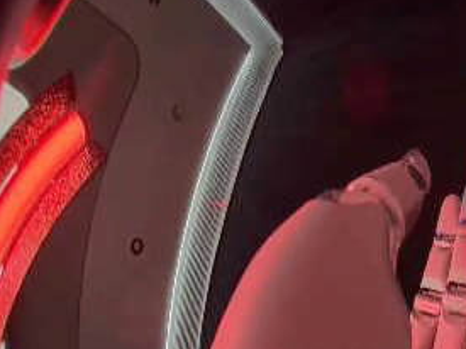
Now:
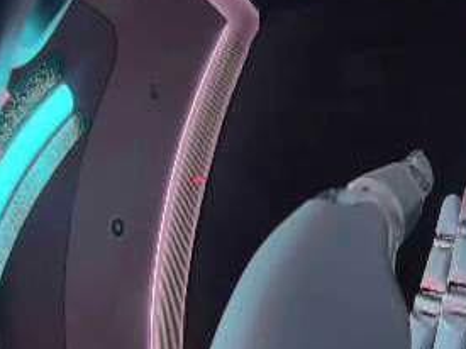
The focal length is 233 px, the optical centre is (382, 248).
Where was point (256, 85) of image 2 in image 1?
[280, 112]
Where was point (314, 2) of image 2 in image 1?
[338, 30]
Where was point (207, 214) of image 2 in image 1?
[228, 240]
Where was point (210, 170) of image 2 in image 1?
[232, 195]
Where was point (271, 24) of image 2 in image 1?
[295, 52]
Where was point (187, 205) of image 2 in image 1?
[207, 229]
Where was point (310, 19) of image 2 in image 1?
[335, 47]
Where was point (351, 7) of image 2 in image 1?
[376, 37]
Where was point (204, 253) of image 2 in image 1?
[223, 279]
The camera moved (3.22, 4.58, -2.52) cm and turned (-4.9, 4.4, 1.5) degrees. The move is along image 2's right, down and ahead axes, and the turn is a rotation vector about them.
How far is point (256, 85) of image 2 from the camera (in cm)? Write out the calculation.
Same point in image 1: (280, 112)
Lens distortion: too large to triangulate
Estimated depth ≈ 113.4 cm
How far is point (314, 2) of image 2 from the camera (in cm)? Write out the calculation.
Same point in image 1: (338, 30)
Lens distortion: too large to triangulate
Estimated depth ≈ 108.9 cm
